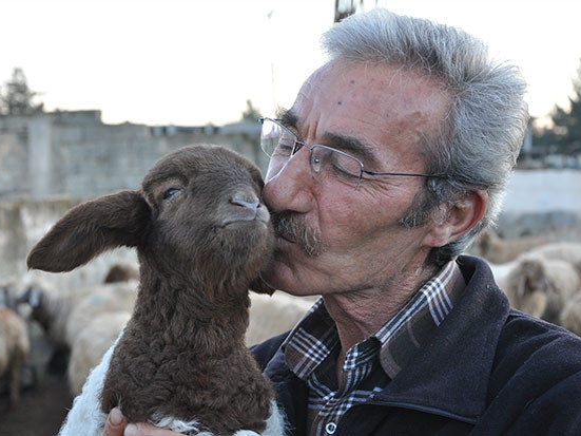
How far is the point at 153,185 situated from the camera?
1834 mm

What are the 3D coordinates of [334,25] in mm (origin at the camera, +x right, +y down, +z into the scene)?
(142, -615, 1975)

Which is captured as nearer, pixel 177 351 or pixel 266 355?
pixel 177 351

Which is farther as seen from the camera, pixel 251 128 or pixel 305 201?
pixel 251 128

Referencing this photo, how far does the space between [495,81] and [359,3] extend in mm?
1300

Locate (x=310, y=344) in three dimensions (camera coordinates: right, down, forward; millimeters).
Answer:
(64, 406, 1973)

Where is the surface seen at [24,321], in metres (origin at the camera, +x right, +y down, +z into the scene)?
(-4.18, 1.63, 9.65)

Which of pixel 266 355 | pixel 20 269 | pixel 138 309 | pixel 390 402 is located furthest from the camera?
pixel 20 269

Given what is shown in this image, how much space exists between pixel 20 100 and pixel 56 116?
2363cm

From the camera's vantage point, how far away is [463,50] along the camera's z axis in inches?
70.3

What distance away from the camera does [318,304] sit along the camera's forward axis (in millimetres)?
2118

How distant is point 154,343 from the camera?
173 cm

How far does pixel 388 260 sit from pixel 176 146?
363 inches

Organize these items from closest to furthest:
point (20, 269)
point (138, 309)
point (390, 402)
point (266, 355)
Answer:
point (390, 402), point (138, 309), point (266, 355), point (20, 269)

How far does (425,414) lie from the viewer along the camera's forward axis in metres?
1.56

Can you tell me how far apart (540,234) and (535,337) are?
18650 millimetres

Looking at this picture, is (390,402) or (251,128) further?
(251,128)

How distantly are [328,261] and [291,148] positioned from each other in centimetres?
38

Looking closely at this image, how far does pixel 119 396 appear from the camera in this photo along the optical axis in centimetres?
169

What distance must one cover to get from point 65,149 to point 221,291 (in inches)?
389

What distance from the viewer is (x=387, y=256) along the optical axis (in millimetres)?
1815

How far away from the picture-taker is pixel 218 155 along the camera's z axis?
1872 millimetres

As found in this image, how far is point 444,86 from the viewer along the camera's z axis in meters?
1.76
